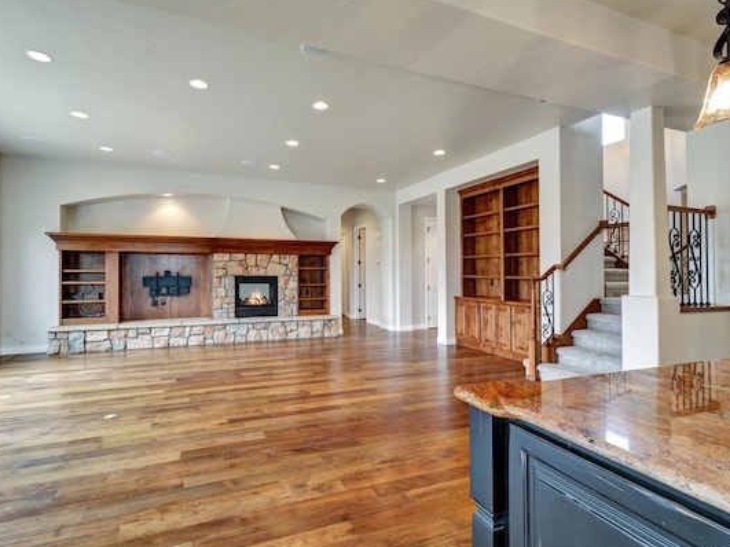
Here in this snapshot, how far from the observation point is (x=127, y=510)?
2.04m

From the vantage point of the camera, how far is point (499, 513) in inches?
43.3

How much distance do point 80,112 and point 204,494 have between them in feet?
14.0

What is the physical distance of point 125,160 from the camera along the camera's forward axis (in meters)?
6.09

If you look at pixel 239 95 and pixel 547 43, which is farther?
pixel 239 95

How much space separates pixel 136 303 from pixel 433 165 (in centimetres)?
578

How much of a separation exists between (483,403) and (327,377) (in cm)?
377

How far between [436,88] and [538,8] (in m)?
1.41

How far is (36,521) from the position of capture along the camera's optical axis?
6.37 ft

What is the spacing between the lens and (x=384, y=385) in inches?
171

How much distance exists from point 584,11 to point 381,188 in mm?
5744

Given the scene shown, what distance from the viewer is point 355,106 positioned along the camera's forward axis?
13.6 ft

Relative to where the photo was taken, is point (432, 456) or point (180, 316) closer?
point (432, 456)

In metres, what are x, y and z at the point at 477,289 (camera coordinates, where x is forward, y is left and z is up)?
(6.97, -1.99, -0.28)

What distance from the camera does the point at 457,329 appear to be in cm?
690

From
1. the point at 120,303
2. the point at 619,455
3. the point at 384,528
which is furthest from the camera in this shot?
the point at 120,303

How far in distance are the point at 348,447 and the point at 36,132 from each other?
5491mm

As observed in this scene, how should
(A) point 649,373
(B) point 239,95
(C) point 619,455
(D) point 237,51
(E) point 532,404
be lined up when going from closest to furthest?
(C) point 619,455
(E) point 532,404
(A) point 649,373
(D) point 237,51
(B) point 239,95

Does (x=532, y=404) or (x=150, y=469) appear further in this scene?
(x=150, y=469)

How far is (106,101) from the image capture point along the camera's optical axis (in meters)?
3.95

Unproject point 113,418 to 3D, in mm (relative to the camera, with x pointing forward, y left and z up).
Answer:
(3320, 2194, -1264)

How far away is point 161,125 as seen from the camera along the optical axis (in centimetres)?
464

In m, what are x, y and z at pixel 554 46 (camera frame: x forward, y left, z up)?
(2.50, -1.19, 1.43)
